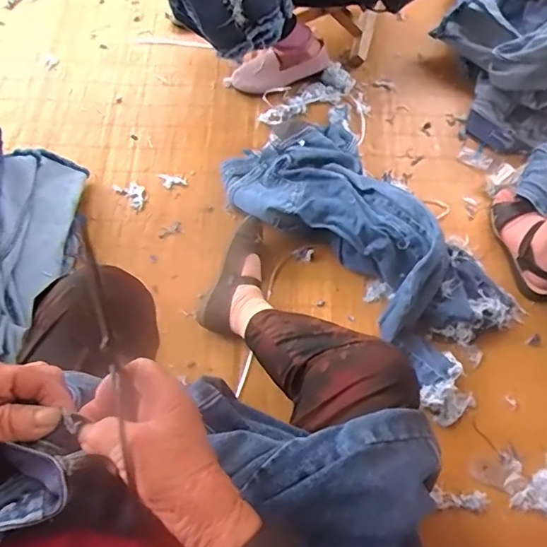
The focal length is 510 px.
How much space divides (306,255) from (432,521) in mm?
518

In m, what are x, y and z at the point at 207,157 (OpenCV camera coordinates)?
(-0.143, -0.250, 1.107)

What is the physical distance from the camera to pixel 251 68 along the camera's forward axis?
3.793 ft

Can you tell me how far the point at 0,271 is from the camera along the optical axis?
0.794 metres

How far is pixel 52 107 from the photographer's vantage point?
1109 mm

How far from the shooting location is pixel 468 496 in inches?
33.40

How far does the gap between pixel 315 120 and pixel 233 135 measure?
0.608ft

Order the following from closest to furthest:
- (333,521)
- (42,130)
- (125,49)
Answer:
(333,521) → (42,130) → (125,49)

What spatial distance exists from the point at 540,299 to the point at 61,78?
111.3cm

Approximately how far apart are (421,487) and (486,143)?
0.905m

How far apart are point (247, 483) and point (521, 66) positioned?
3.412 feet

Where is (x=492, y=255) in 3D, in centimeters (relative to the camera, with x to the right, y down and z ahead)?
(44.4, -3.7, 104.1)

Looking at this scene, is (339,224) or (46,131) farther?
(46,131)

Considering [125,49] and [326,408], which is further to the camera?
[125,49]

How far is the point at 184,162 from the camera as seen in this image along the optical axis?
1.094 m

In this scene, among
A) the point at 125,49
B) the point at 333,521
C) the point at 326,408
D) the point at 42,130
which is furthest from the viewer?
the point at 125,49

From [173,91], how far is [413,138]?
1.807ft

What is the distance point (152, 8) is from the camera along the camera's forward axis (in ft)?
4.043

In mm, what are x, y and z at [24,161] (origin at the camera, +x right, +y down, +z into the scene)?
(-443, -199, 912)

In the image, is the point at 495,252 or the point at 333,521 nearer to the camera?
the point at 333,521

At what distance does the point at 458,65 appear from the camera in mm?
1219

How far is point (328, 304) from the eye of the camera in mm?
978

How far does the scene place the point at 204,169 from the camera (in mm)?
1093
